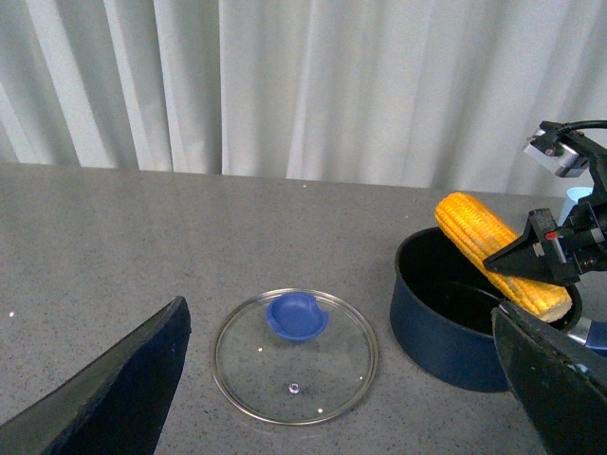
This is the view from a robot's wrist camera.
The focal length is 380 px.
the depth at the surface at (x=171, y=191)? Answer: I'd say 27.6 inches.
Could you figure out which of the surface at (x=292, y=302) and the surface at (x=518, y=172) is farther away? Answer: The more distant is the surface at (x=518, y=172).
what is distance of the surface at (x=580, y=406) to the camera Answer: It's roughly 2.8 inches from the lens.
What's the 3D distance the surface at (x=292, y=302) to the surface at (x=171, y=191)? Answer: Estimated: 16.7 inches.
